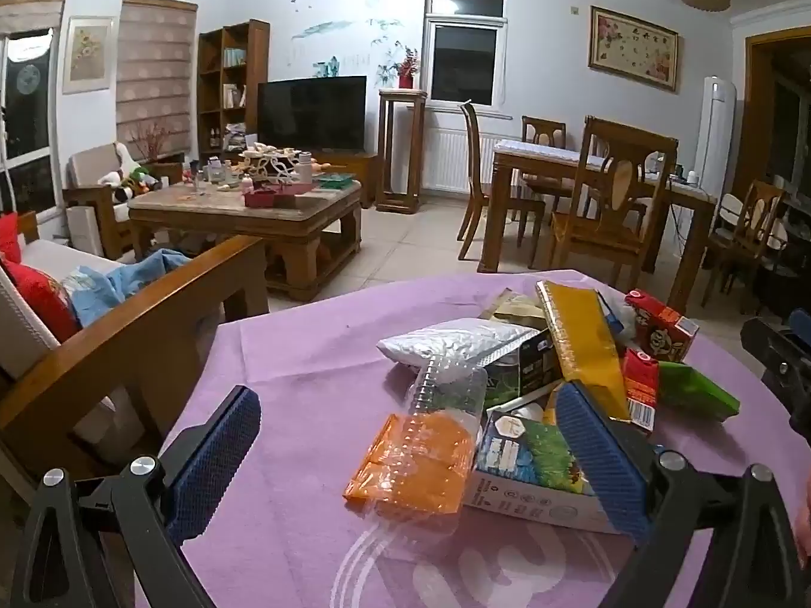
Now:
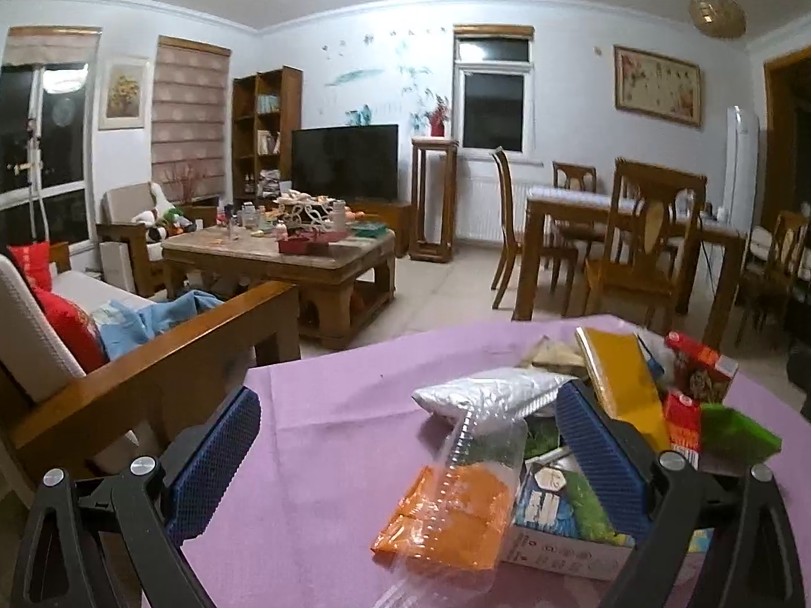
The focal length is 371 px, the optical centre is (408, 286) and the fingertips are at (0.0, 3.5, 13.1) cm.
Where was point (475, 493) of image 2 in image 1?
[439, 439]
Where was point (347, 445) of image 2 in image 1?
[317, 395]
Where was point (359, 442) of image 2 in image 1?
[328, 392]
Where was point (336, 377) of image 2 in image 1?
[304, 329]
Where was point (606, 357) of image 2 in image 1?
[566, 310]
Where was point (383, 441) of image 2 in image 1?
[351, 390]
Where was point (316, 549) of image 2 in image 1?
[292, 497]
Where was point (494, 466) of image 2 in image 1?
[456, 413]
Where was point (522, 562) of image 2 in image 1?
[485, 507]
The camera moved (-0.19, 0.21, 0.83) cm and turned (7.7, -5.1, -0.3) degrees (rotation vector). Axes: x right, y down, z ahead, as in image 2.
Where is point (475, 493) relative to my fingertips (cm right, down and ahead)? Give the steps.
In image 1: (439, 439)
Lens distortion: too large to triangulate
Depth by eye ≈ 16.2 cm
Right of the camera ≈ 3.4 cm
Down from the camera ≈ 10.3 cm
Offset = (right, down, depth) - fingertips = (3.4, 10.3, 16.2) - (0.0, 3.5, 13.1) = (3.4, 6.8, 3.1) cm
Between the fingers? no
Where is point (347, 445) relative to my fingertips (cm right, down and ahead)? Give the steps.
In image 1: (317, 395)
Lens distortion: small
Without the rotation = (317, 395) rotated by (-7.7, 5.1, 0.3) degrees = (347, 449)
Disparity in y = 449 - 445 = 4 px, too small to triangulate
Depth by eye ≈ 23.9 cm
Right of the camera ≈ -4.2 cm
Down from the camera ≈ 11.1 cm
Offset = (right, down, depth) - fingertips = (-4.2, 11.1, 23.9) - (0.0, 3.5, 13.1) = (-4.2, 7.6, 10.8) cm
Between the fingers? no
